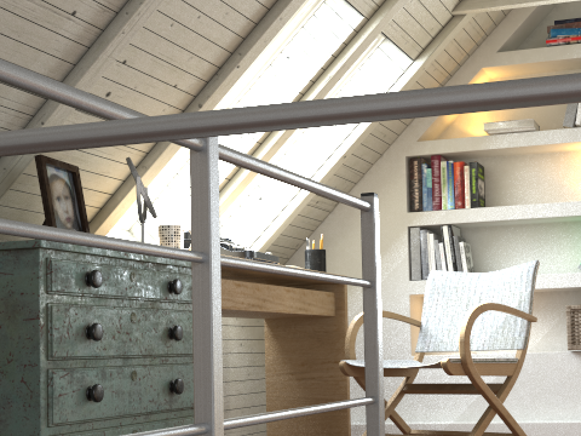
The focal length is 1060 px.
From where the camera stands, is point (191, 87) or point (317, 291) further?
point (317, 291)

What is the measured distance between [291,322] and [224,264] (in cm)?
300

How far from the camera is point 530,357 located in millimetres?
4673

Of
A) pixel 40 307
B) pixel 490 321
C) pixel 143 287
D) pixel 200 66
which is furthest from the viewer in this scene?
pixel 490 321

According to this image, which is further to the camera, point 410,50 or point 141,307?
point 410,50

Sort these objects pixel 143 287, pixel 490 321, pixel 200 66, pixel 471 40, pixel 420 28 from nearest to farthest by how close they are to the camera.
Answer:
pixel 143 287
pixel 200 66
pixel 490 321
pixel 420 28
pixel 471 40

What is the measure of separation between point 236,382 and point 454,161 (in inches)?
56.7

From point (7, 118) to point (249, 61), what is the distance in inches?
34.3

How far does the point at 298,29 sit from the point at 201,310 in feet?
8.51

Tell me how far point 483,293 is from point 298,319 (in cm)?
100

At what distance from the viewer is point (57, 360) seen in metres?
2.62

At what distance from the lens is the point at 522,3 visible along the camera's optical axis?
170 inches

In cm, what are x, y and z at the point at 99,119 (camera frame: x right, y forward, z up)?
(-56, 326, 29)

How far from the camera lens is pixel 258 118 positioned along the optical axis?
0.66 metres

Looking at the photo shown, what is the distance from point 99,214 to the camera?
11.9ft

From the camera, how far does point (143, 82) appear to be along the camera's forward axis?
328cm

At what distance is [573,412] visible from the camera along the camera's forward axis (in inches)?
180

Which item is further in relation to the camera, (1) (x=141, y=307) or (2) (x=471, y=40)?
(2) (x=471, y=40)

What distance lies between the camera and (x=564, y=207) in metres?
4.69

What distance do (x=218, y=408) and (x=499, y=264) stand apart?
3.58 m

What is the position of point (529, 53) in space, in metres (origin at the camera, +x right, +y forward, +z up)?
(1.09, 4.83, 0.75)

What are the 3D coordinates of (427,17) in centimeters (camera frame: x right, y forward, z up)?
(56, 432, 81)

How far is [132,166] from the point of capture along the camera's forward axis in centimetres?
321
